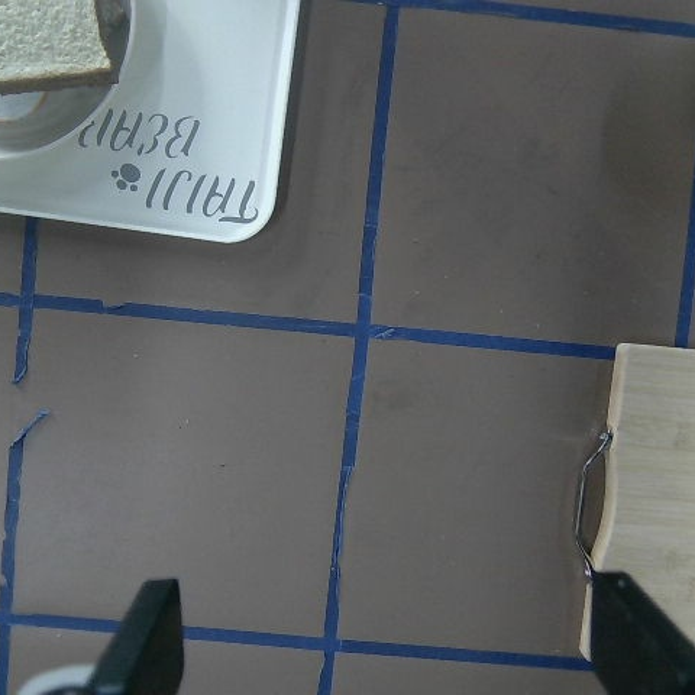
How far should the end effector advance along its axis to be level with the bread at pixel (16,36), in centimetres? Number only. 30.0
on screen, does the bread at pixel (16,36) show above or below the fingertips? Above
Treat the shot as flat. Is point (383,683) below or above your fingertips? Below
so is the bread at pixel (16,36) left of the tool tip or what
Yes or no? Yes
